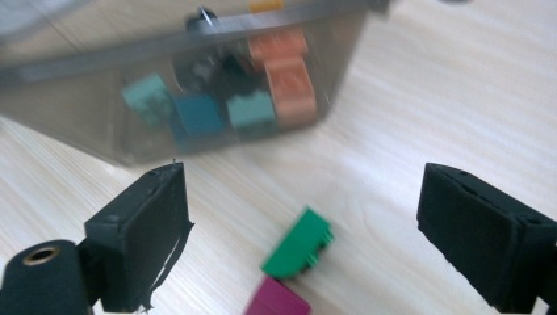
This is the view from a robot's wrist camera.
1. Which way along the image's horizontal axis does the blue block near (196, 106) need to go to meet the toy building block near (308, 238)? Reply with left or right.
right
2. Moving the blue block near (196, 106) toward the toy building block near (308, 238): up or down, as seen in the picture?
down
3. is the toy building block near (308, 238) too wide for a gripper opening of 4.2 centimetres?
no
